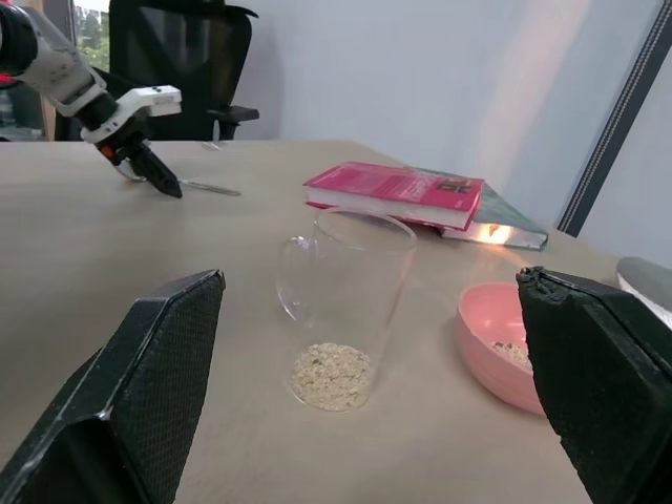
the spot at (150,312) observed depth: 71mm
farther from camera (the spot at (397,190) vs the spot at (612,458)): The spot at (397,190)
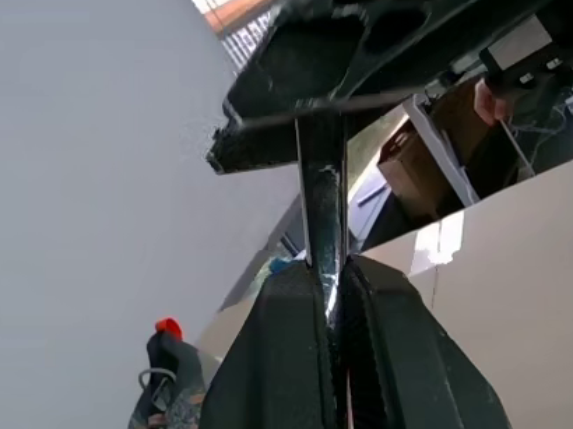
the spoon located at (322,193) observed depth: 99mm
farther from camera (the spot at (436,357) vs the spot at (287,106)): The spot at (287,106)
